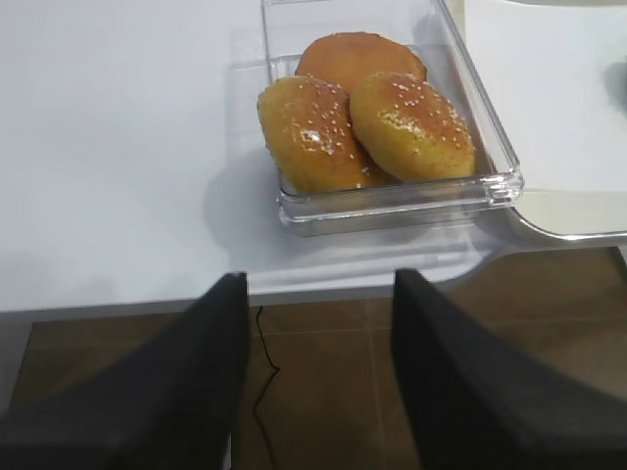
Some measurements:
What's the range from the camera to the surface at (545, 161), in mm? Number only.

328

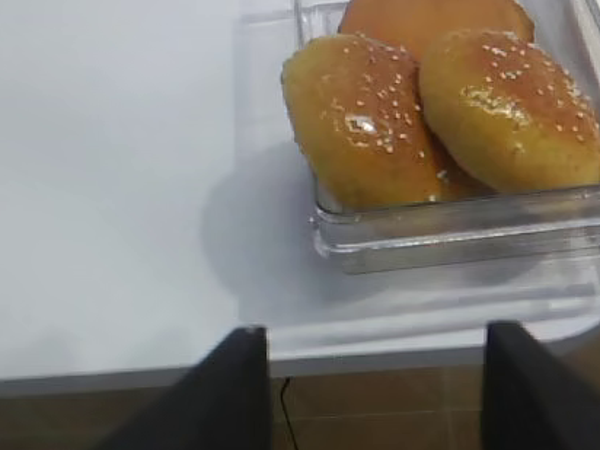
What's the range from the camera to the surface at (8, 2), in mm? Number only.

407

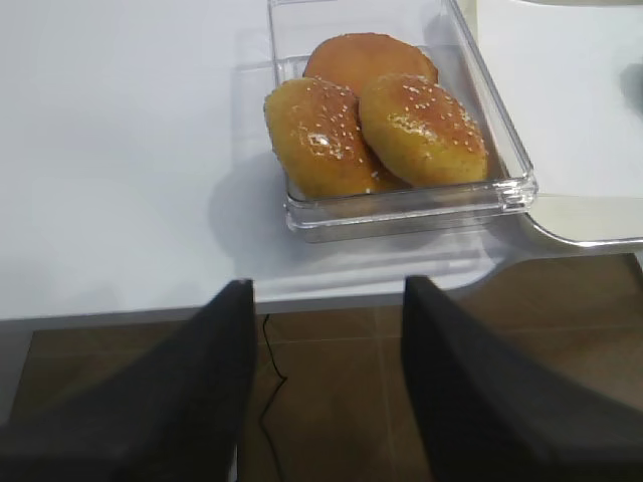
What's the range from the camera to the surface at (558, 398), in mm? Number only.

67

